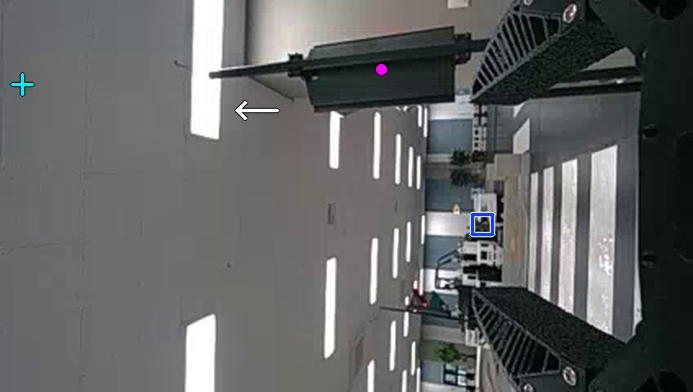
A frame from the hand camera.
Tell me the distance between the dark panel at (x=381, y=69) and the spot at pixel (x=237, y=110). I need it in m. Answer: Roughly 1.30 m.
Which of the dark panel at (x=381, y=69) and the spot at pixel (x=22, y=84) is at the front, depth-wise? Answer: The spot at pixel (x=22, y=84).
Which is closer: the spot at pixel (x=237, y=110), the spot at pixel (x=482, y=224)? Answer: The spot at pixel (x=237, y=110).
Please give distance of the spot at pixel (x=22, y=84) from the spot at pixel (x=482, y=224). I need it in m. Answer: Roughly 9.35 m.
